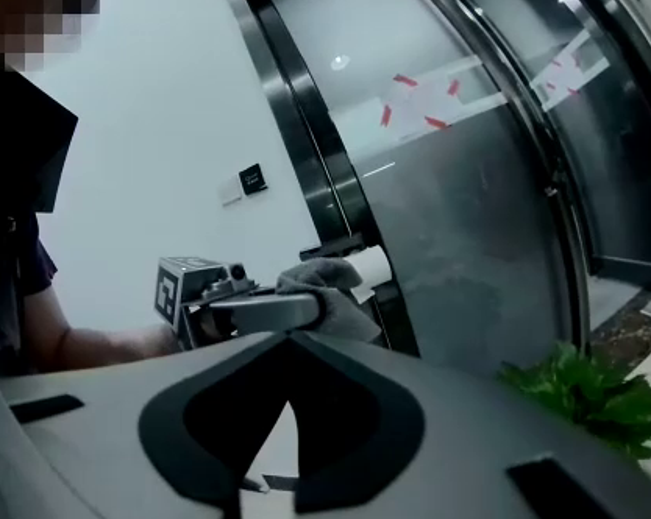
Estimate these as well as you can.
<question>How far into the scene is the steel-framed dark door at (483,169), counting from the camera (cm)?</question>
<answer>77.3cm</answer>
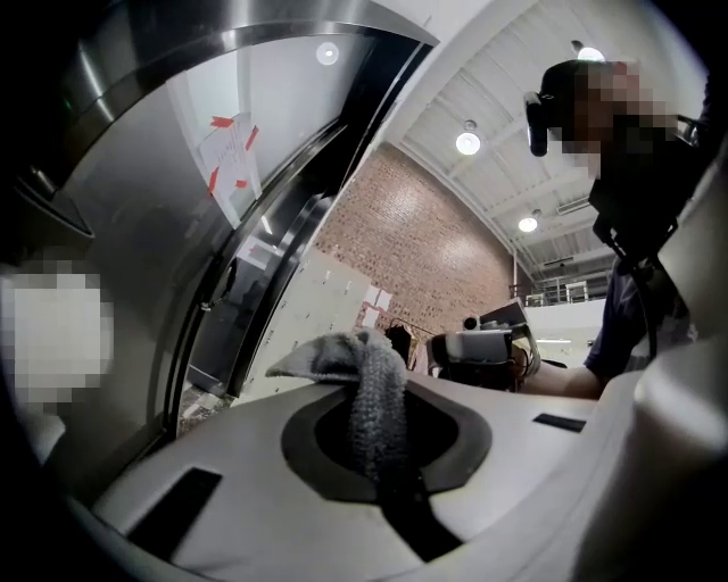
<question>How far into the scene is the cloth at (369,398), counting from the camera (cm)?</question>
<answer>7.5cm</answer>
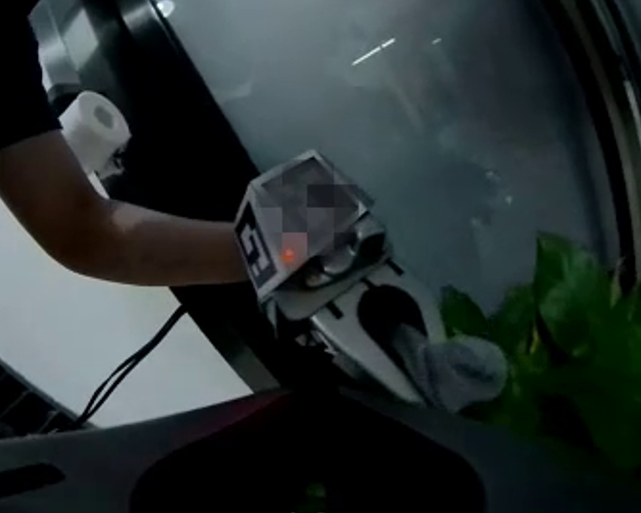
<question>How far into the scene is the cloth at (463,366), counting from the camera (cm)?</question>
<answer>16.0cm</answer>
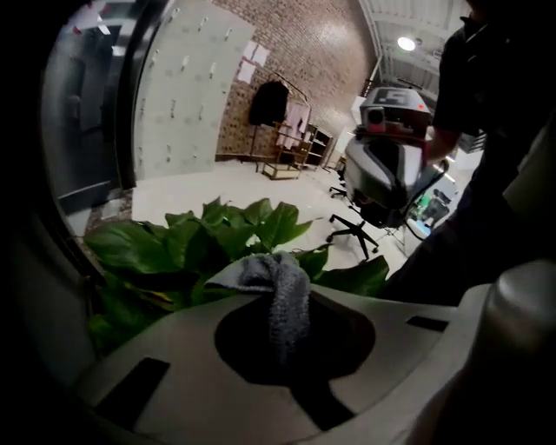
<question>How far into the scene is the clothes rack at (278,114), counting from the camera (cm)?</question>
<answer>156.6cm</answer>
